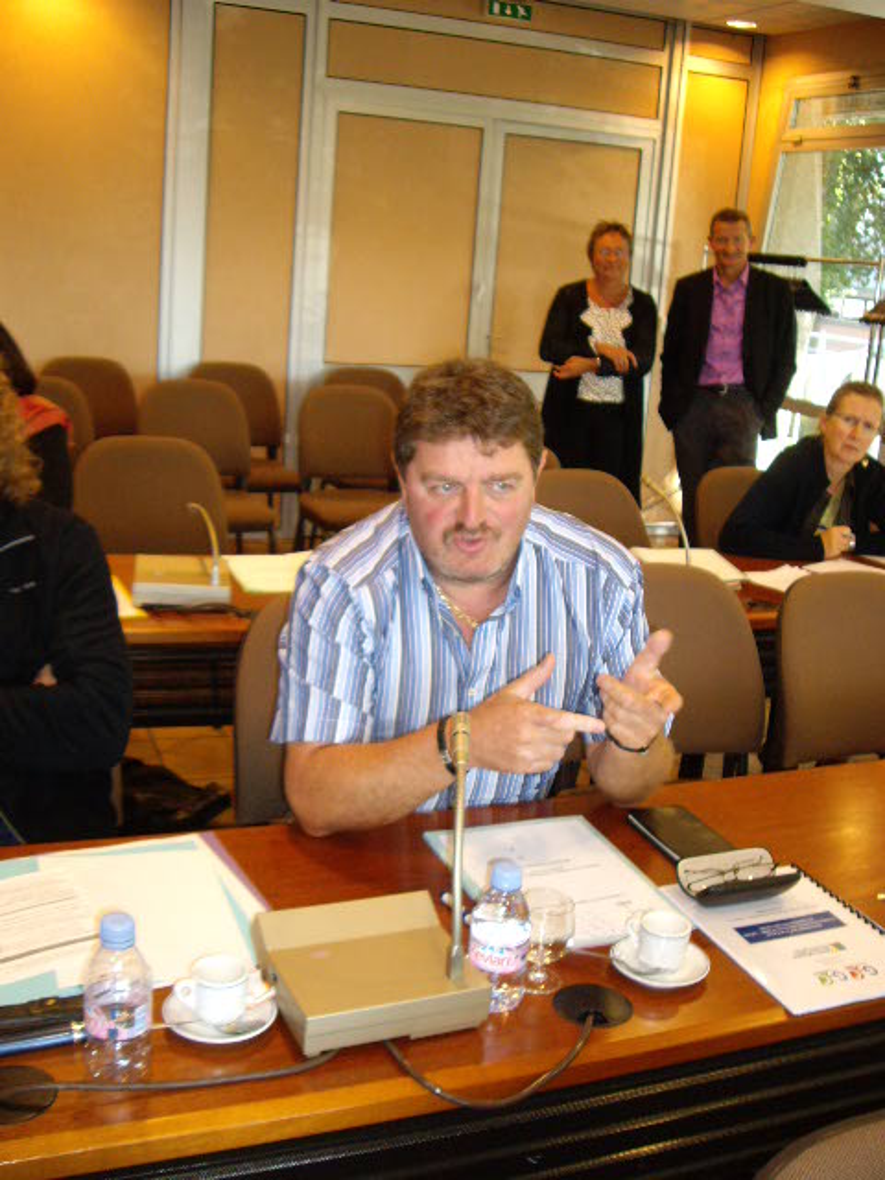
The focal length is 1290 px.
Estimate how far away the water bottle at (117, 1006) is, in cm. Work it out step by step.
Opposite edges: (116, 910), (116, 1081)
Actual span ≈ 15.7 cm
Apparent span = 1081 - 910 = 171 px
Depth = focal length × actual span / apparent span = 1290 × 15.7 / 171 = 118.4 cm
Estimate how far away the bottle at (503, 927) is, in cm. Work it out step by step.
Opposite edges: (499, 859), (499, 1014)
Actual span ≈ 15.4 cm
Apparent span = 1014 - 859 = 155 px
Depth = focal length × actual span / apparent span = 1290 × 15.4 / 155 = 128.2 cm
